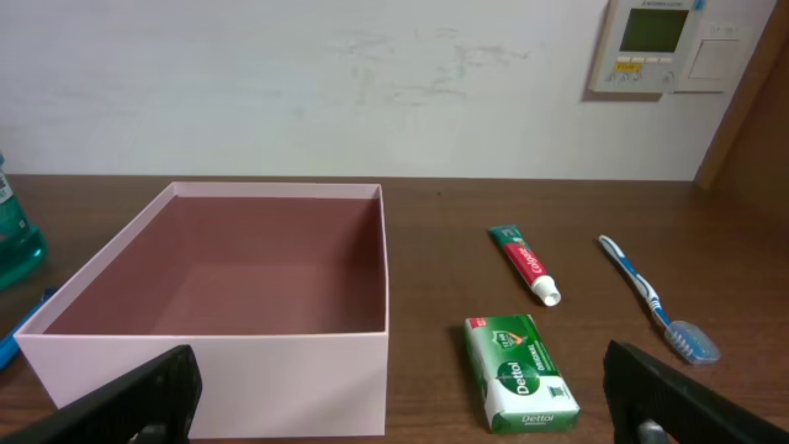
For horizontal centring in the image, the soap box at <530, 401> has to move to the left.
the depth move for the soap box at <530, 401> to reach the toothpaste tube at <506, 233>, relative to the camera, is farther
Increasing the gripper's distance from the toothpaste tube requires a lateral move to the left.
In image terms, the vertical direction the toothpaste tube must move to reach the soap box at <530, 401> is down.
